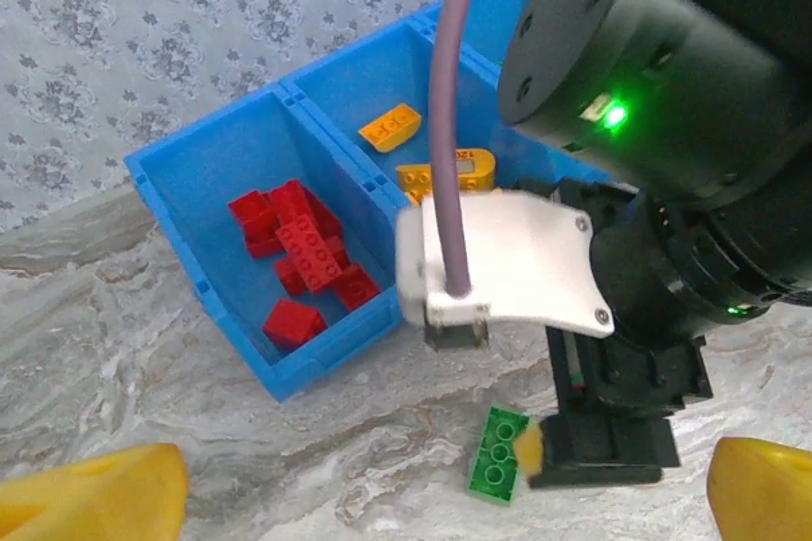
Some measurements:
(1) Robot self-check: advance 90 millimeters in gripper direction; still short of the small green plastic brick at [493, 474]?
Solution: Yes.
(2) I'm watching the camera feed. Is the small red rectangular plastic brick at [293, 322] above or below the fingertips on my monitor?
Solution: Above.
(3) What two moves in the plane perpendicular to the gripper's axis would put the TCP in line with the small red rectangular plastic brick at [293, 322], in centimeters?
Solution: Left: 12.3 centimeters and down: 15.3 centimeters.
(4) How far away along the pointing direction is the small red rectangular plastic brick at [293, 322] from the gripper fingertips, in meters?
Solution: About 0.306 meters.
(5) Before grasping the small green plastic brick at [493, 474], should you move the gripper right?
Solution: Yes.
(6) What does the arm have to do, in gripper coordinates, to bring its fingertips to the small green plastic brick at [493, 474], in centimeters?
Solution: Right: 3.7 centimeters, down: 22.1 centimeters and forward: 21.0 centimeters.
